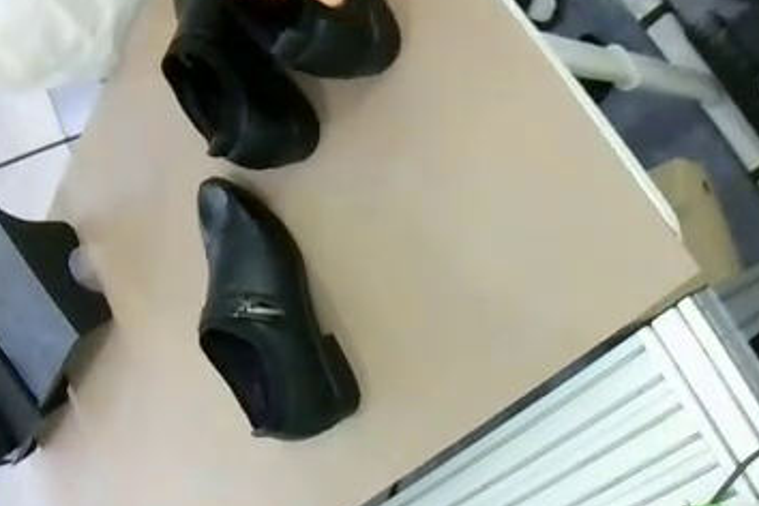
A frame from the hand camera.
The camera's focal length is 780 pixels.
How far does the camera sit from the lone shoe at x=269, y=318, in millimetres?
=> 658
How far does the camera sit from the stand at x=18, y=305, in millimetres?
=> 954
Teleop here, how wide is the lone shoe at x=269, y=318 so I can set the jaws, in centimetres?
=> 11.1
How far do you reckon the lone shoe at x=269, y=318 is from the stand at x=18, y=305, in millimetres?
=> 529
